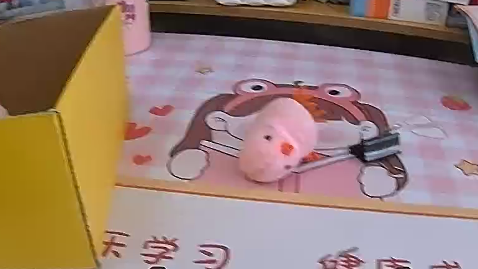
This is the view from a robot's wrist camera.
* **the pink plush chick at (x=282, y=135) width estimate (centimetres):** 5.0
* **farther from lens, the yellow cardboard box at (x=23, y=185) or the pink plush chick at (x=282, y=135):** pink plush chick
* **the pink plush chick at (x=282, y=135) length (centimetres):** 7.2
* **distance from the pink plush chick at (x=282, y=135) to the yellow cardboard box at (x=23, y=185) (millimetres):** 196
